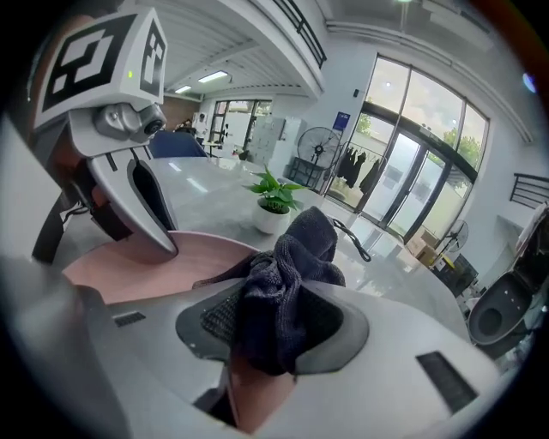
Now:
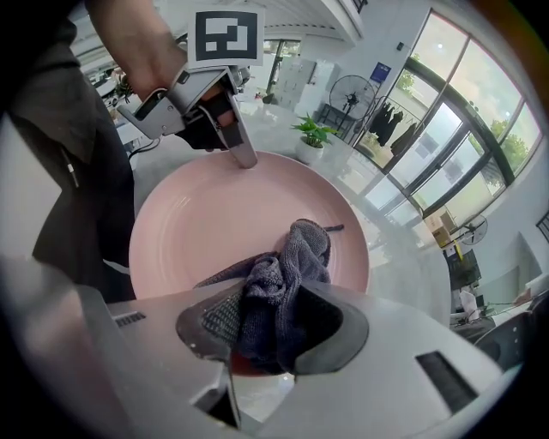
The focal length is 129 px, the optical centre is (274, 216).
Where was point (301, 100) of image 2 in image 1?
[273, 156]
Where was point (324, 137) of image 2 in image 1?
[289, 198]
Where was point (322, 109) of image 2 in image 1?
[292, 162]
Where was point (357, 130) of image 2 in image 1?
[326, 177]
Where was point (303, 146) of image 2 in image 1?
[261, 212]
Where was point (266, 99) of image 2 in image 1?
[242, 155]
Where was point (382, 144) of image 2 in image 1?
[350, 186]
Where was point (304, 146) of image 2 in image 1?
[262, 212]
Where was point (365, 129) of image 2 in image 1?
[334, 174]
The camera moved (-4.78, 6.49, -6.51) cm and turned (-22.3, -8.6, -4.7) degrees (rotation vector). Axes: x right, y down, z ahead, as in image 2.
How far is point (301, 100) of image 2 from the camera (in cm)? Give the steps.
In image 1: (273, 156)
Lens distortion: too large to triangulate
Depth by eye ≈ 237.9 cm
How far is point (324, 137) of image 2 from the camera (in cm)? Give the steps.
In image 1: (289, 198)
Lens distortion: too large to triangulate
Depth by eye ≈ 20.6 cm
